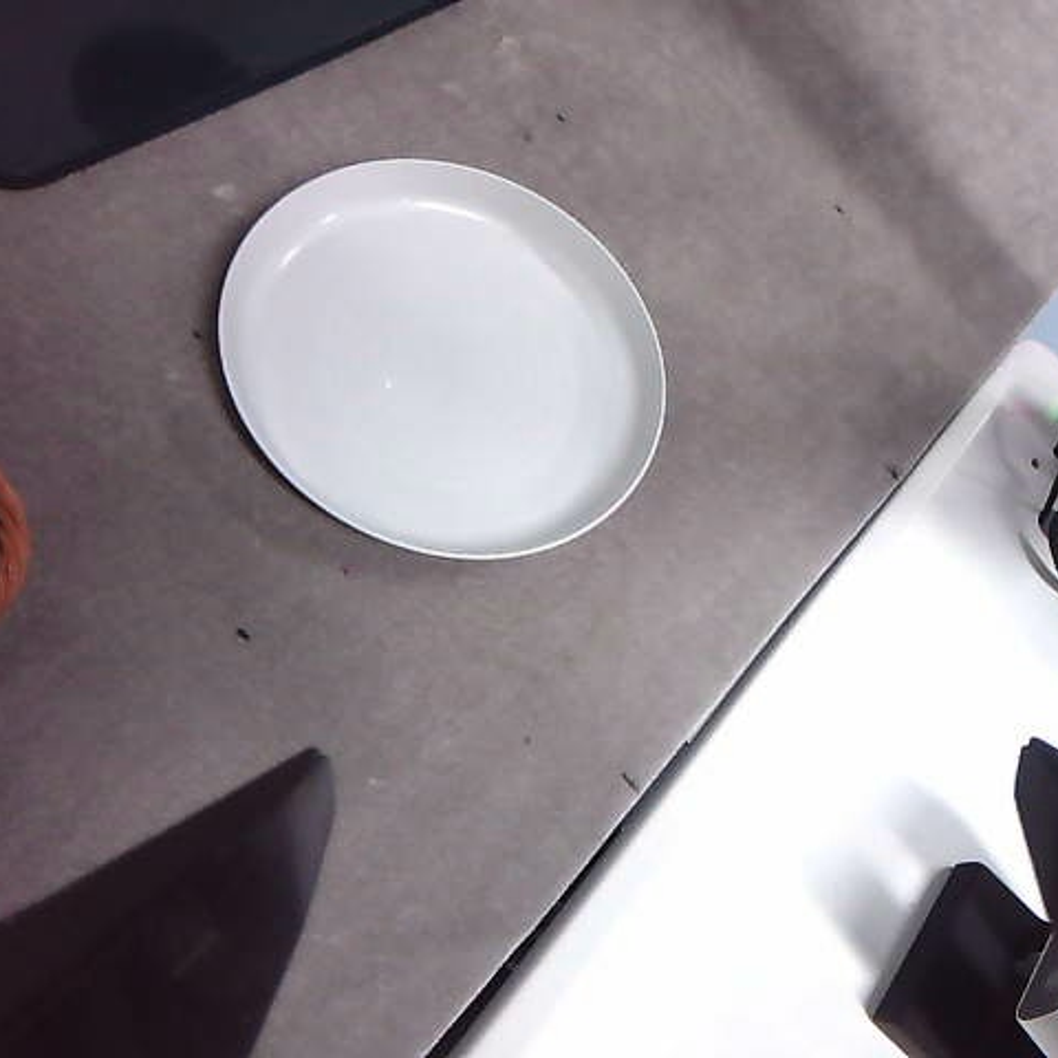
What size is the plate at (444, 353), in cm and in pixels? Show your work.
Physical size ≈ 18.7 cm
Edges: (237, 256), (649, 462)
Apparent size = √((649 - 237)² + (462 - 256)²) = 461 px
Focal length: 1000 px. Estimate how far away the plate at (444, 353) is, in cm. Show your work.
Depth = focal length × physical size / apparent size = 1000 × 18.7 / 461 = 40.6 cm
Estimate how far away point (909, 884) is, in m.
0.447
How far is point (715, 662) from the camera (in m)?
0.445
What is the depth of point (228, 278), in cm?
39.2
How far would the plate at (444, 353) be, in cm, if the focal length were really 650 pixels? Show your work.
Depth = focal length × physical size / apparent size = 650 × 18.7 / 461 = 26.4 cm
